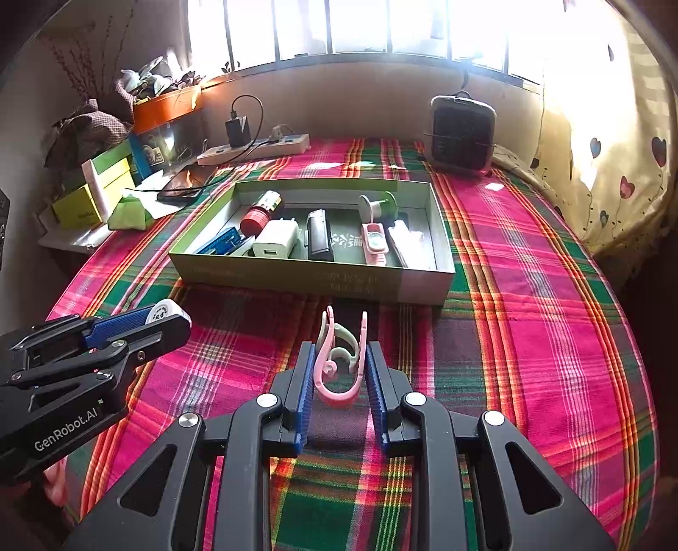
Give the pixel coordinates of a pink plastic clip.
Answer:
(339,365)

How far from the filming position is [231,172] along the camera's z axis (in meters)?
0.419

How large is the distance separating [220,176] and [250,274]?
0.334m

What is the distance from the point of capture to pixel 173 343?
12.0 centimetres

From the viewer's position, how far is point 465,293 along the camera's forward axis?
0.198 m

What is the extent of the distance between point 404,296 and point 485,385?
0.088 metres

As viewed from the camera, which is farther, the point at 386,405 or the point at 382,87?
the point at 382,87

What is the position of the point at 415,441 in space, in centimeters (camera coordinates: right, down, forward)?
(2.2, 4.5, 6.2)

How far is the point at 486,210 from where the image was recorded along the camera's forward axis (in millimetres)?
293

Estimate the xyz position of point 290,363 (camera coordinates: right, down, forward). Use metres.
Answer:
(-0.031, 0.052, 0.165)

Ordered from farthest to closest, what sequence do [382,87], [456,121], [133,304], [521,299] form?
1. [382,87]
2. [456,121]
3. [133,304]
4. [521,299]

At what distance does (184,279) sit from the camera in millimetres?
225

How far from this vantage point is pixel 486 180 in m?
0.370

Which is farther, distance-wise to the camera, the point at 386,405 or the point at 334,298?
the point at 334,298

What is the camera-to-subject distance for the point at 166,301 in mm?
132

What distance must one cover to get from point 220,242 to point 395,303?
0.172 metres

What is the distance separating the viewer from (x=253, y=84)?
506 millimetres

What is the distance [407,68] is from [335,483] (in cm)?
68.5
